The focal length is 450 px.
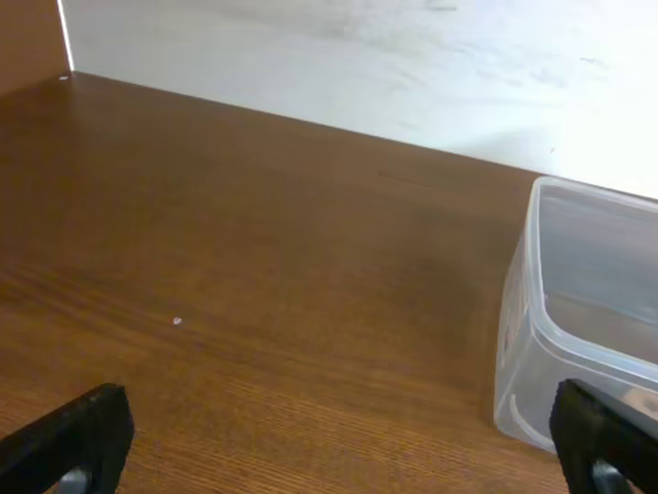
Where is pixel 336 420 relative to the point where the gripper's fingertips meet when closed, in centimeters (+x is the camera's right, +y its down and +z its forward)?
(0.2, 7.1, 17.5)

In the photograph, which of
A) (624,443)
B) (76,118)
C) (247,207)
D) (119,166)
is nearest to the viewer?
(624,443)

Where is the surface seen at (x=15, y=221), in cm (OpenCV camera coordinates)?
(-27.3, -2.2, 39.6)

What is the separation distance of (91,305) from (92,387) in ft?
0.241

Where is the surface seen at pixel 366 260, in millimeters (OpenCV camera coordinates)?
(34, 12, 399)

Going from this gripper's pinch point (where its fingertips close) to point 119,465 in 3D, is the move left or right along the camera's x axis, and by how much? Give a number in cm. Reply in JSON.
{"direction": "left", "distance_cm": 4.6}

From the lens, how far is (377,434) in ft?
0.868

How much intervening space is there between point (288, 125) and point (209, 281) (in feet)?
1.101

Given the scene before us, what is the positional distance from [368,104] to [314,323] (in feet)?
1.233

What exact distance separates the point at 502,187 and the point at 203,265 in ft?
1.213

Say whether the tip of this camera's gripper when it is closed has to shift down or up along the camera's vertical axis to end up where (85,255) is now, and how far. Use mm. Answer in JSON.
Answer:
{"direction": "up", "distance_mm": 27}

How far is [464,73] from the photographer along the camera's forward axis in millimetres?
547

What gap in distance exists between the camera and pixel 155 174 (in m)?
0.483

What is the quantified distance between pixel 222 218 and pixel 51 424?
1.192ft

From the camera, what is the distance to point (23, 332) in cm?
30.3

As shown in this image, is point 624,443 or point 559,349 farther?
point 559,349

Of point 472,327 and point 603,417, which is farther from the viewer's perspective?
point 472,327

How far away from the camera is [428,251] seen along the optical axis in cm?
41.7

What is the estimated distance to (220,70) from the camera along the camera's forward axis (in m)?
0.643

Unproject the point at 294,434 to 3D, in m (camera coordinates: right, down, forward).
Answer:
(-0.020, 0.109, 0.260)

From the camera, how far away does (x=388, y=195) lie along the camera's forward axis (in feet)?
1.629

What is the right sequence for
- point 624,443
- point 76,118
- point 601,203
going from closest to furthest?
1. point 624,443
2. point 601,203
3. point 76,118

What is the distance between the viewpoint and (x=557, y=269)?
0.354 metres

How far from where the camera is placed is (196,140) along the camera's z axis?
0.557 meters

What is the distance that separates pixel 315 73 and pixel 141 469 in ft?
1.689

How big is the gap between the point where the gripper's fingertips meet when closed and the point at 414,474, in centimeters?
18.4
